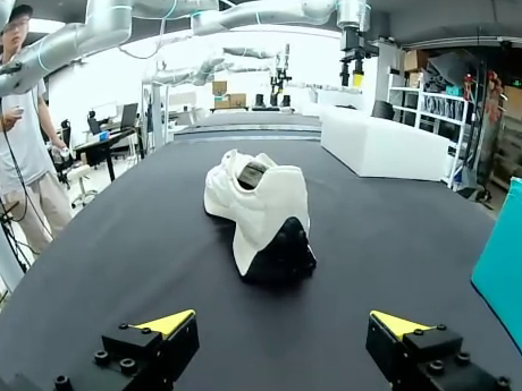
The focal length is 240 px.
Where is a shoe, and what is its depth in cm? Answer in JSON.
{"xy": [257, 214], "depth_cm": 23.4}
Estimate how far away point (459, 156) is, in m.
2.591
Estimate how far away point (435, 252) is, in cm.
31.4
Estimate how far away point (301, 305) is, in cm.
23.1
